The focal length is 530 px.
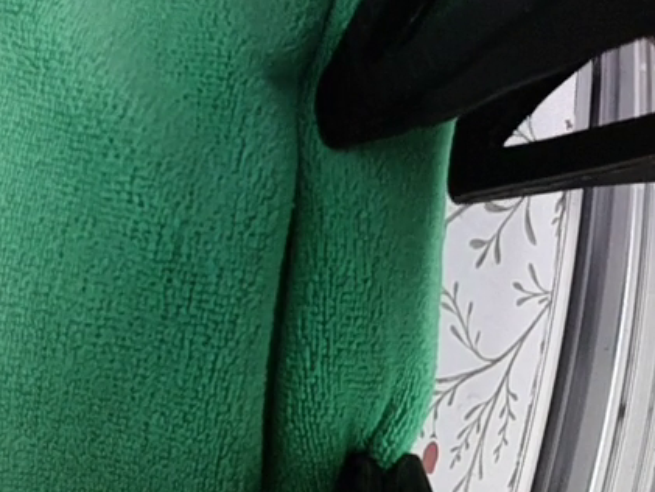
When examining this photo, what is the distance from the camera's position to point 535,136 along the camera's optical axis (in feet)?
0.517

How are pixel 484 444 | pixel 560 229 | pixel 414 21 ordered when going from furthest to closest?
pixel 560 229, pixel 484 444, pixel 414 21

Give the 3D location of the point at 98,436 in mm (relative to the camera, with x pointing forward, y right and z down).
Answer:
(73, -35, 29)

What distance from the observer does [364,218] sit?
0.311 feet

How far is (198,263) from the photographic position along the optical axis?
82 mm

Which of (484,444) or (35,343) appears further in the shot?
(484,444)

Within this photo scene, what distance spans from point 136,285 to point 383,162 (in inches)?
1.94

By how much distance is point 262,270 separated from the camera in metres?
0.088

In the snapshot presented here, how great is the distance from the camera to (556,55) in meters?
0.061

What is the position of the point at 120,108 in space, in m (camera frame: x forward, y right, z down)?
(0.077, -0.033, -0.021)

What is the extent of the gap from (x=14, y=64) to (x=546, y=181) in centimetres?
9.7

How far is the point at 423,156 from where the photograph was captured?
103mm

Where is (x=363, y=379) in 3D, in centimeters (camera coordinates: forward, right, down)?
(9.2, 0.6, 2.4)

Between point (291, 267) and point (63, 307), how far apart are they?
0.039 m

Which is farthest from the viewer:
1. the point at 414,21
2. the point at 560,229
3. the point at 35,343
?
the point at 560,229

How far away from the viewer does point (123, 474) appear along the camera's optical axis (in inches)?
2.93

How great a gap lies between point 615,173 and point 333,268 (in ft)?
0.185

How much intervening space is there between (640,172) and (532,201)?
65 millimetres

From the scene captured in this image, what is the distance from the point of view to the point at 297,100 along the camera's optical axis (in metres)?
0.096

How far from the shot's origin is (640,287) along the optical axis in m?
0.189

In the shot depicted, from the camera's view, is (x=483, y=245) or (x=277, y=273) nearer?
(x=277, y=273)

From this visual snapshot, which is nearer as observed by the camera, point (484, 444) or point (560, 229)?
point (484, 444)
